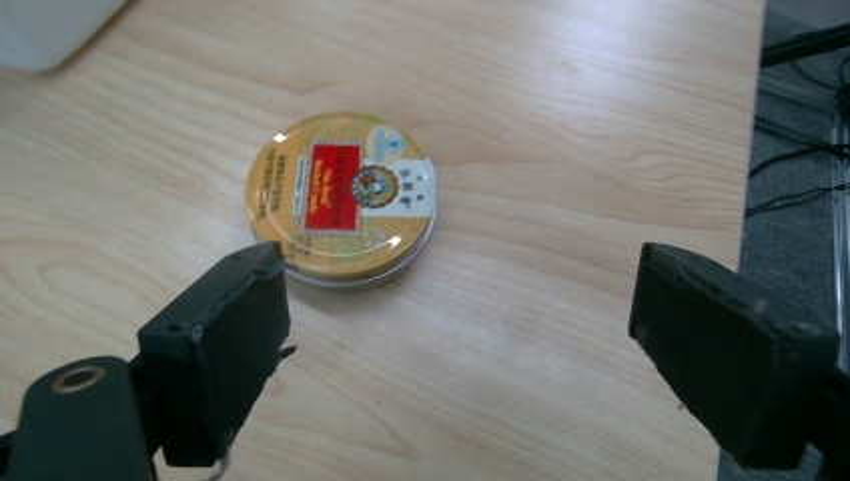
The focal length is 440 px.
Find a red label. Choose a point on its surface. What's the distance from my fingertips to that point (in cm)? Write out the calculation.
Where the fingertips would meet: pixel (458, 265), depth ≈ 11.2 cm
Red label: pixel (343, 197), depth ≈ 15.8 cm
Forward = object depth - fingertip depth = 15.8 - 11.2 = 4.6 cm
Right of the fingertips ≈ -3.8 cm
Down from the fingertips ≈ -2.2 cm
Total distance = √(forward² + right² + down²) = √(4.6² + (-3.8)² + (-2.2)²) = 6.4 cm
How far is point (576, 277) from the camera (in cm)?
17.6
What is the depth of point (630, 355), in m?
0.164
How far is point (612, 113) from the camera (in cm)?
21.3
